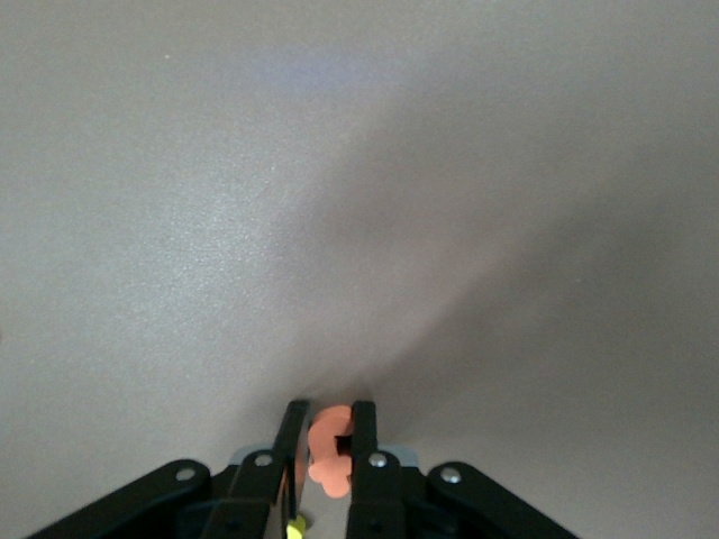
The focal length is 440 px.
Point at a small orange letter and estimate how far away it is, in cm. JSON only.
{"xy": [328, 448], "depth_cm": 15.0}
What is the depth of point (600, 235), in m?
0.147
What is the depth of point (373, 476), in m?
0.111
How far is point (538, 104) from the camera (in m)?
0.142
